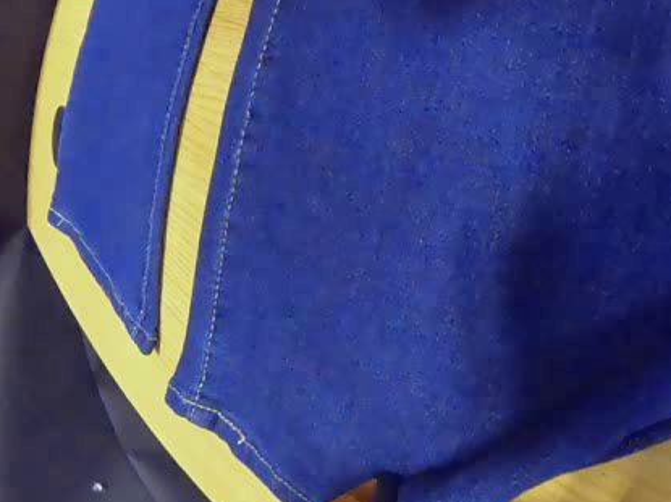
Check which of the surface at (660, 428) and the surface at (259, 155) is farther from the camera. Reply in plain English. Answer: The surface at (259, 155) is further away.
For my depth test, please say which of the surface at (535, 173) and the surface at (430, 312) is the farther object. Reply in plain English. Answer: The farther one is the surface at (430, 312).
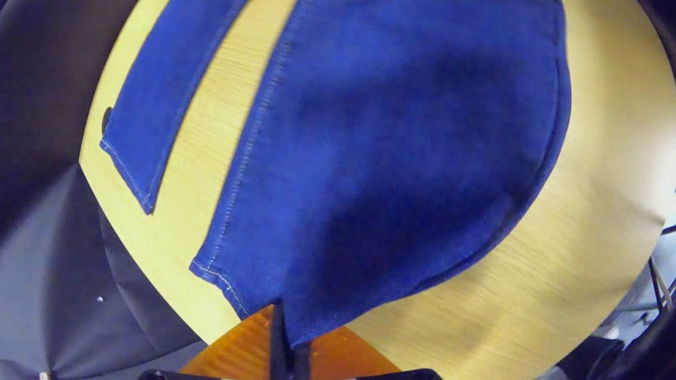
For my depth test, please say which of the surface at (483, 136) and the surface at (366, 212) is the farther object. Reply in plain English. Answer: The farther one is the surface at (366, 212).
